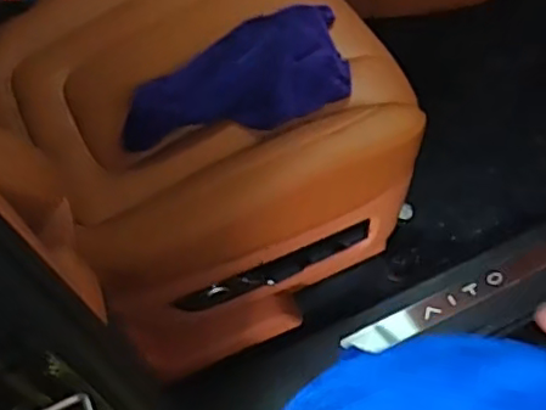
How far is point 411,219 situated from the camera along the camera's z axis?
3.691 feet

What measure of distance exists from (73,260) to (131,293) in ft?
1.003

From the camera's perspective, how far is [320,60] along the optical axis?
91.4 centimetres

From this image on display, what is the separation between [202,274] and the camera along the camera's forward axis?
0.883 metres

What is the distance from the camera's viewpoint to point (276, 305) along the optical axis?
40.94 inches

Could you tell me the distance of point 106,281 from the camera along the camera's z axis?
82.6 centimetres

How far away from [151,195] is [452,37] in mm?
735

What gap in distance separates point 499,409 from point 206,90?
74.7cm

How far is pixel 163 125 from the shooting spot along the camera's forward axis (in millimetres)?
913

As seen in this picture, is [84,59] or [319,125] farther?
[84,59]

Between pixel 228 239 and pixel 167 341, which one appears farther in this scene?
pixel 167 341

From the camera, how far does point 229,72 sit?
92.2cm

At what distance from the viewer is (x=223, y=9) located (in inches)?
44.41

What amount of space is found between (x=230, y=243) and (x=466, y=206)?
0.457 meters

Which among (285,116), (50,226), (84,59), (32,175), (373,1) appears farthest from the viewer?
(373,1)

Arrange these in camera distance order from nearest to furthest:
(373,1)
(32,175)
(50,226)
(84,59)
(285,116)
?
(50,226)
(32,175)
(285,116)
(84,59)
(373,1)

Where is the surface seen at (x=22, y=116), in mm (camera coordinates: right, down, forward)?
(-332, -117, 969)

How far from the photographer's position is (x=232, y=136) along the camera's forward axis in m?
0.911

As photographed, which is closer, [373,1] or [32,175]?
[32,175]

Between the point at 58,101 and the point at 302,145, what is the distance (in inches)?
13.96

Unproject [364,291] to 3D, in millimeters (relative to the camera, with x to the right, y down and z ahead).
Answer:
(136, 129, 1074)

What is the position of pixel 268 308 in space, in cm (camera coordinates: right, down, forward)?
(-0.7, 14.9, 103.6)

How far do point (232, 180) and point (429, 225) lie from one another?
0.398 m
